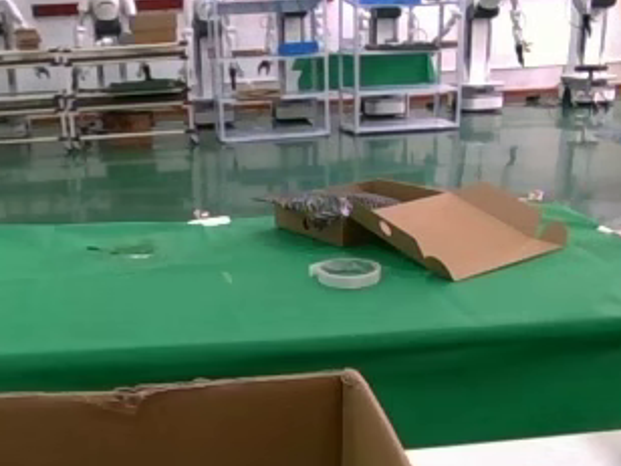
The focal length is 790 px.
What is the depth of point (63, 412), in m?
0.39
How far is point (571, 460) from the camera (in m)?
0.58
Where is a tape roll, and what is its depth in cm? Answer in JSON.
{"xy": [345, 271], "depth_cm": 109.0}
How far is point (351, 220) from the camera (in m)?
1.21
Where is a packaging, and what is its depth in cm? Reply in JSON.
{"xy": [466, 230], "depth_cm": 115.7}
